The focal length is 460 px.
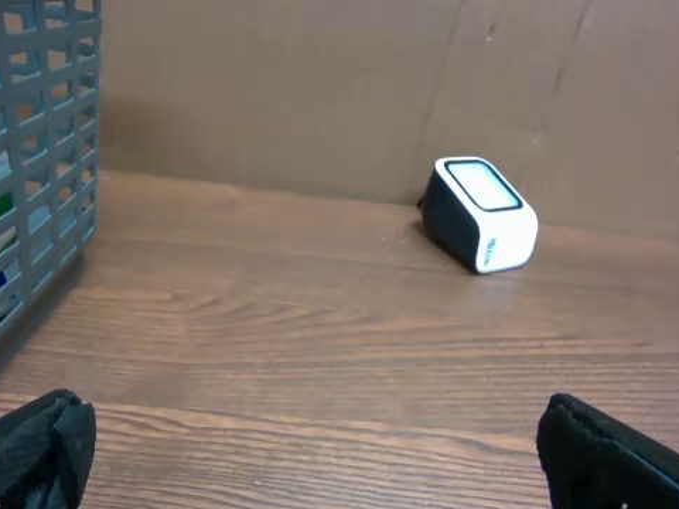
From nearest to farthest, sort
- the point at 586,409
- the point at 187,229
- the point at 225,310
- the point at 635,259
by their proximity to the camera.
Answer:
the point at 586,409
the point at 225,310
the point at 187,229
the point at 635,259

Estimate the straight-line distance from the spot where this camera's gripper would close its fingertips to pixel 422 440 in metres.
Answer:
0.24

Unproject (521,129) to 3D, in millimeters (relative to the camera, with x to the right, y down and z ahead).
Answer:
(232, -161, 609)

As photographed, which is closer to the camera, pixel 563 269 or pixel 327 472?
pixel 327 472

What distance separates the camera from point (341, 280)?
452 millimetres

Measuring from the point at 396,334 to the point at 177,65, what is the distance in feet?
1.36

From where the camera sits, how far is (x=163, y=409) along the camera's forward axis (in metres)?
0.29

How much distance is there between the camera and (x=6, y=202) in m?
0.27

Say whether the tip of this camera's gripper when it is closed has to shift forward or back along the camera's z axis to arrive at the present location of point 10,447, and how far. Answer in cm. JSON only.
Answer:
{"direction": "back", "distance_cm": 2.6}

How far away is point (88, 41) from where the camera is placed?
352 millimetres

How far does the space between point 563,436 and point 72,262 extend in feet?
1.40

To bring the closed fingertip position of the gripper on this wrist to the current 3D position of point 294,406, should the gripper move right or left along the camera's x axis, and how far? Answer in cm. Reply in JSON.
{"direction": "left", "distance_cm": 2.2}

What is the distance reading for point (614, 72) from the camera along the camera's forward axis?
579 millimetres

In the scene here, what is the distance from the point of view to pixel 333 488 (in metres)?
0.26

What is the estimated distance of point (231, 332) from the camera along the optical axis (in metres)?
0.36

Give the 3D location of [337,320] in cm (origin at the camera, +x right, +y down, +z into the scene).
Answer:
(-0.2, 5.7, 39.7)

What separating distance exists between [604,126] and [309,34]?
1.292 ft

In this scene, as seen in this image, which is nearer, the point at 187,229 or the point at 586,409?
the point at 586,409

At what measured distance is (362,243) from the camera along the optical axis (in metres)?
0.53

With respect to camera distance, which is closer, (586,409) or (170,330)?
(586,409)

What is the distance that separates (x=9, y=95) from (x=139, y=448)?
0.21 meters

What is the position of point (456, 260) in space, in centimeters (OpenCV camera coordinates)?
(12.9, 0.7, 52.6)

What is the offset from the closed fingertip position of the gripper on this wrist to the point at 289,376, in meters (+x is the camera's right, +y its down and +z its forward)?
(-0.028, 0.055, 0.236)

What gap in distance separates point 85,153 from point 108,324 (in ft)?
0.47

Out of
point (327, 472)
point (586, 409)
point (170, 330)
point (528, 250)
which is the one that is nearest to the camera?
point (586, 409)

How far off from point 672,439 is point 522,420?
11.2cm

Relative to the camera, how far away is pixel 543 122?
1.984ft
